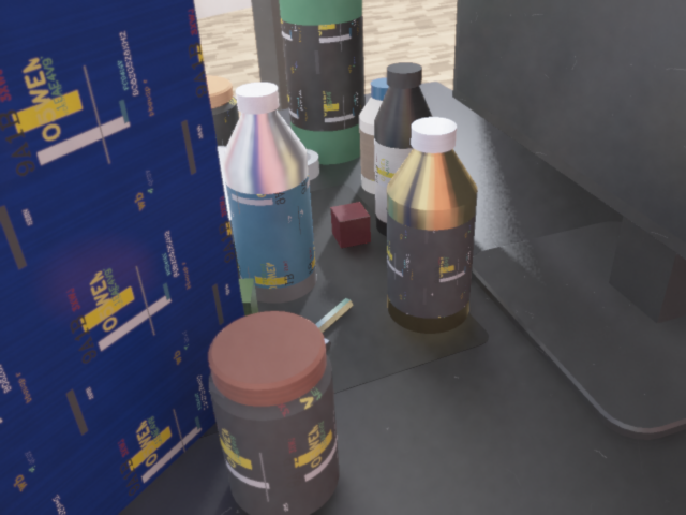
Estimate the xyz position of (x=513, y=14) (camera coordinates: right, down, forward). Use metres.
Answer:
(0.144, -0.204, 0.558)

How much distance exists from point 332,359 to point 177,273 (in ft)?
0.520

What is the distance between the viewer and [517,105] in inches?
22.97

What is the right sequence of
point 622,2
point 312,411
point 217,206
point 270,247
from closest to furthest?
point 312,411, point 217,206, point 622,2, point 270,247

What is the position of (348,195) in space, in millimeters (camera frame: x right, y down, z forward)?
(6, -64, 692)

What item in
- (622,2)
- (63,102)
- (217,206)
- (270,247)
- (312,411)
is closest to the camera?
(63,102)

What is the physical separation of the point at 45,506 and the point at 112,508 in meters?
0.048

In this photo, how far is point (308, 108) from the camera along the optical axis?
727mm

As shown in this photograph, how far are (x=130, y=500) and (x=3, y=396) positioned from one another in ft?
0.407

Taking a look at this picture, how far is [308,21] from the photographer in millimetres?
673

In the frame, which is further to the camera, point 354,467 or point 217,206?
point 354,467

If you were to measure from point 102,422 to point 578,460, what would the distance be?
10.85 inches

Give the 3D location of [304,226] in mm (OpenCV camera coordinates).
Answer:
(-30, -24, 521)

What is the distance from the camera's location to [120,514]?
1.255 ft

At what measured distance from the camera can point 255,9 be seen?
7.744ft

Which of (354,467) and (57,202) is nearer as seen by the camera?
(57,202)

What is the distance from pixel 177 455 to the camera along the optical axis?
1.351ft

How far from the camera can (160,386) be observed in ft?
1.248

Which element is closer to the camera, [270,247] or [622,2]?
[622,2]

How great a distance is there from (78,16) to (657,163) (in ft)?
1.175

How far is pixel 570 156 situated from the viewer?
525mm

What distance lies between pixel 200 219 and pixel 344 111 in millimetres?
393

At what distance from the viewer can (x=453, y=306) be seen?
0.493m
